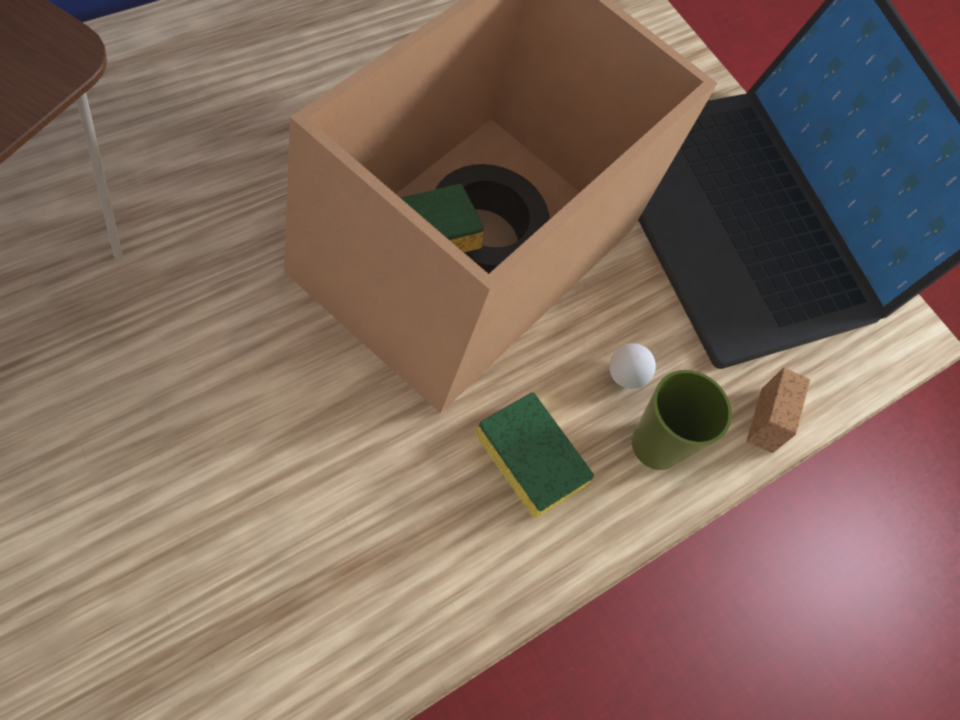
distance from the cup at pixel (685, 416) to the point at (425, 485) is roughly 246 millimetres
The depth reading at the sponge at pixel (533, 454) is 868 millimetres.
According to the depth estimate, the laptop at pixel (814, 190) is 1078 millimetres from the camera.
